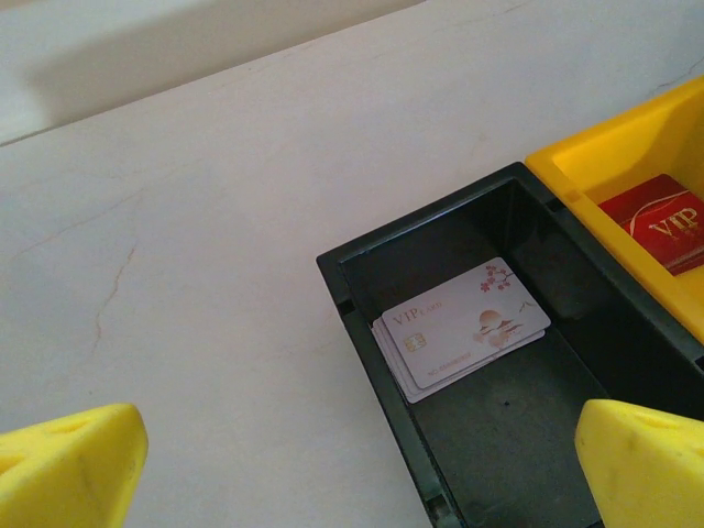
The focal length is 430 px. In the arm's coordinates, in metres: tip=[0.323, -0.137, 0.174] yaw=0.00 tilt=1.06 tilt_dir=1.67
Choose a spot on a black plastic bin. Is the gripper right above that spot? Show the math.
Black plastic bin: pixel (517, 424)
Where the gripper would land: (418, 503)
Error right in the image ≈ 0.057 m
Error up in the image ≈ 0.035 m
Image right, in the arm's axes = (cos(yaw), sin(yaw)) = (cos(0.00), sin(0.00)) = (1.000, 0.000)
Image up, in the arm's axes = (-sin(yaw), cos(yaw)) = (0.000, 1.000)
Move = error right × image right + error up × image up = 0.057 × (1.000, 0.000) + 0.035 × (0.000, 1.000) = (0.057, 0.035) m
Target = tip + move = (0.323, -0.137) + (0.057, 0.035) = (0.380, -0.102) m
Distance to move = √(0.057² + 0.035²) = 0.067 m
Lined up (within 0.02 m)? 0.067 ≥ 0.02, so no
